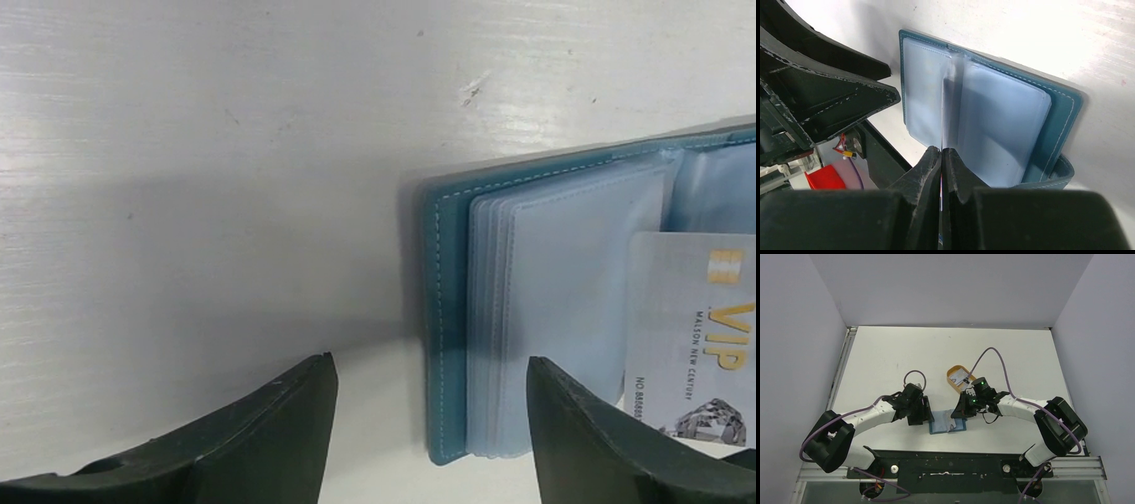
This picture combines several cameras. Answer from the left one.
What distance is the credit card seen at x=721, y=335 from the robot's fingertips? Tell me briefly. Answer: Close to 92 mm.
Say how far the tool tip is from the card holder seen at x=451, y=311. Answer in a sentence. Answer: Distance is 16 mm.
